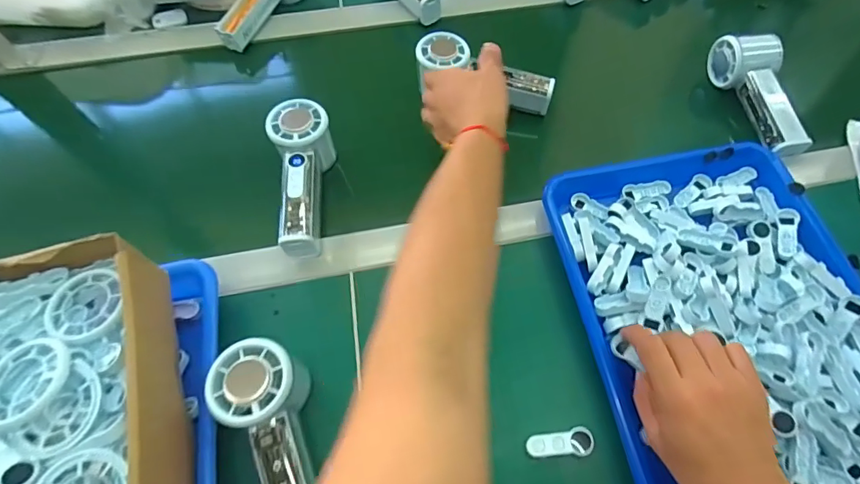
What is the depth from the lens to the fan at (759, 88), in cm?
51.6
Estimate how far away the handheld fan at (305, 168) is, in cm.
44.9
